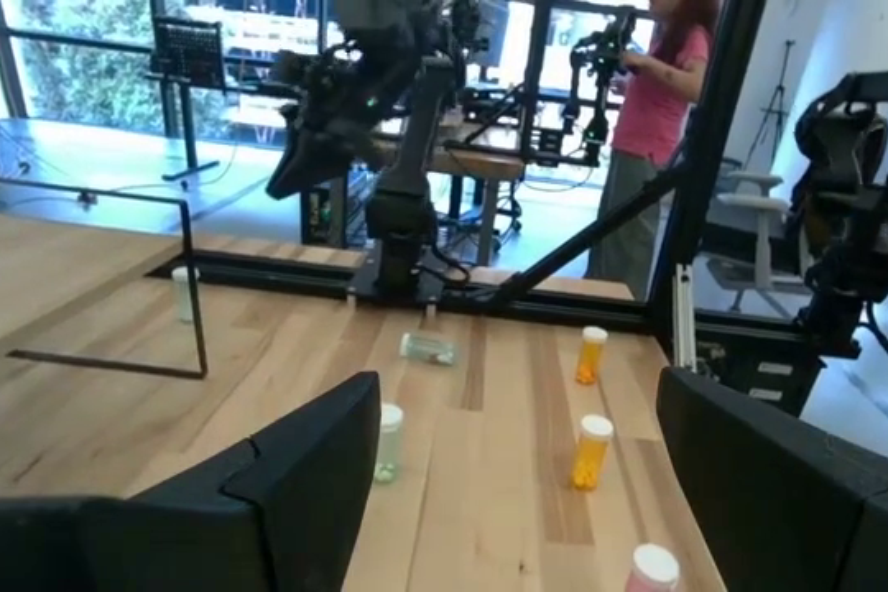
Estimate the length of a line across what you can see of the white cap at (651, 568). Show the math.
Actual size ≈ 2.6 cm
Endpoints: (633, 568), (678, 568)
Size in the image = 678 - 633 = 45 px
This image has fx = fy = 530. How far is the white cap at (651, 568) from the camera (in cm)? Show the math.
Depth = focal length × actual size / size in the image = 530 × 2.6 / 45 = 30.6 cm
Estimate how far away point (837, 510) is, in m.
0.060
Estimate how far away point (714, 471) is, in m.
0.086
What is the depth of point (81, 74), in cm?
401.6
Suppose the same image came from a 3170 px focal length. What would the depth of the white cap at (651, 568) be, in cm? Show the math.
Depth = focal length × actual size / size in the image = 3170 × 2.6 / 45 = 183.2 cm
